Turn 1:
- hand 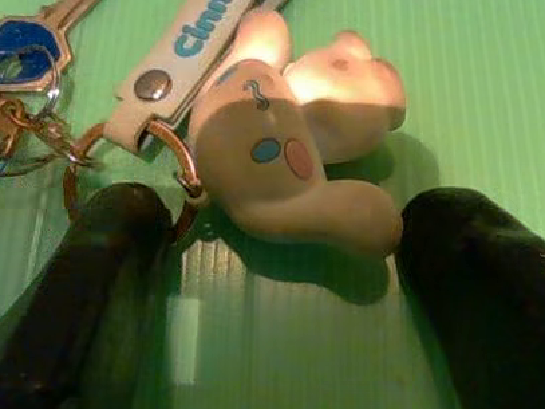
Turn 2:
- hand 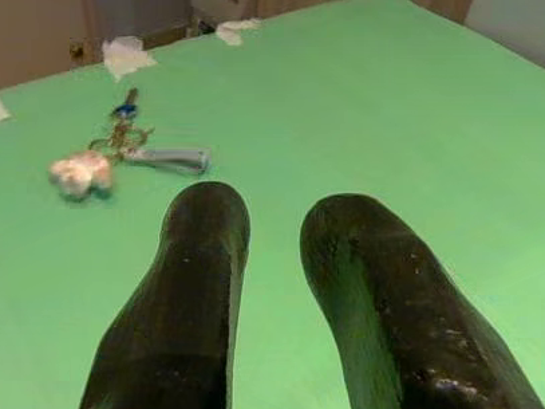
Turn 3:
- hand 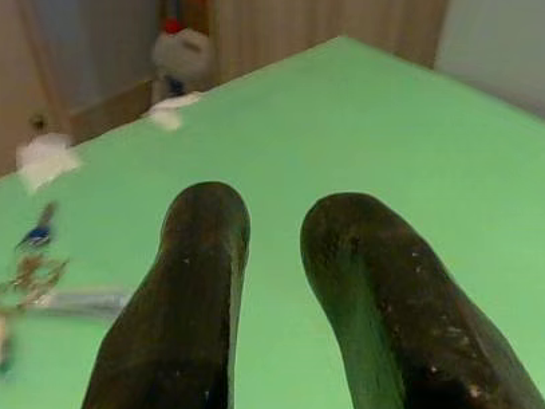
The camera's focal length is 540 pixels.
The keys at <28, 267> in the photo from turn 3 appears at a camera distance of 13.8 inches.
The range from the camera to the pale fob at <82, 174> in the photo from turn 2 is 14.5 inches.
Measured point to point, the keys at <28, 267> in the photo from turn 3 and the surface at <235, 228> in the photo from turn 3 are 12.3 inches apart.
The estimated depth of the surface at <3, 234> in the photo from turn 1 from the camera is 4.2 inches.
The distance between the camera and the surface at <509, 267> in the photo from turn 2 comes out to 14.7 inches.
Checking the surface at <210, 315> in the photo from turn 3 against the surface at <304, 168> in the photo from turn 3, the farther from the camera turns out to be the surface at <304, 168> in the photo from turn 3.
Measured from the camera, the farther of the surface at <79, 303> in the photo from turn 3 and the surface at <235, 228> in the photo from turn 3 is the surface at <79, 303> in the photo from turn 3.
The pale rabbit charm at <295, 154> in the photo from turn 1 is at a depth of 3.7 inches.
